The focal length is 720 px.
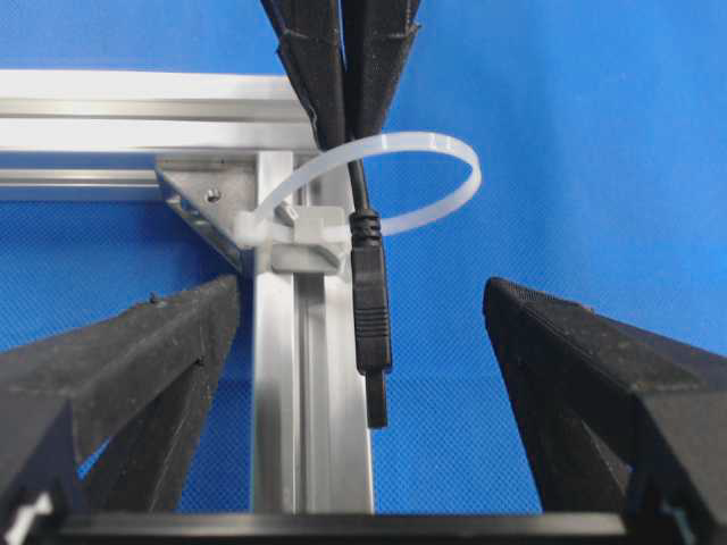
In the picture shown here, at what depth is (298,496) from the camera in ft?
0.577

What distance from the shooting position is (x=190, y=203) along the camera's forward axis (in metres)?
0.215

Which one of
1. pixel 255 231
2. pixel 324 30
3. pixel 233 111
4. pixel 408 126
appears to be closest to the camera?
pixel 324 30

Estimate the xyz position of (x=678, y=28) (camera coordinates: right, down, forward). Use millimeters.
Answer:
(135, -99, 296)

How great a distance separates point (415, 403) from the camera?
21.5 centimetres

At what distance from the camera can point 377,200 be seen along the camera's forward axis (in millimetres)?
246

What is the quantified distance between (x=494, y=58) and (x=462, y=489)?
0.163 meters

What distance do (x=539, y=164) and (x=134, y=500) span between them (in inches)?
7.54

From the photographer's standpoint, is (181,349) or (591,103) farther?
(591,103)

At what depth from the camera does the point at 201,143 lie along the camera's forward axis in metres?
0.216

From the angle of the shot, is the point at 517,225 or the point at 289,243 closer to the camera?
the point at 289,243

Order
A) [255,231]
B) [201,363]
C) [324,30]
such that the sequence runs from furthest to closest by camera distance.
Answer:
[255,231], [324,30], [201,363]

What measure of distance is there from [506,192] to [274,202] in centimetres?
10.1

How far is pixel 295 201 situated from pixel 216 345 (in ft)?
0.243

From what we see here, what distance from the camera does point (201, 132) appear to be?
218 mm

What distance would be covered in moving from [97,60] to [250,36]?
56 mm

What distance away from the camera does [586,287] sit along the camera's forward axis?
0.238 meters

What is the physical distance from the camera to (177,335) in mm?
118

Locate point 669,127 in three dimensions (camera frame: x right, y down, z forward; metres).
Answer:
(0.120, -0.053, 0.272)

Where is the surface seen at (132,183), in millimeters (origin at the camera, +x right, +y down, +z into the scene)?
(-69, -27, 228)

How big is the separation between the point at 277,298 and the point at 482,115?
0.116m

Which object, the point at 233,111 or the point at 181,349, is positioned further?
the point at 233,111

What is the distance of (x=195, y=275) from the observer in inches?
8.88
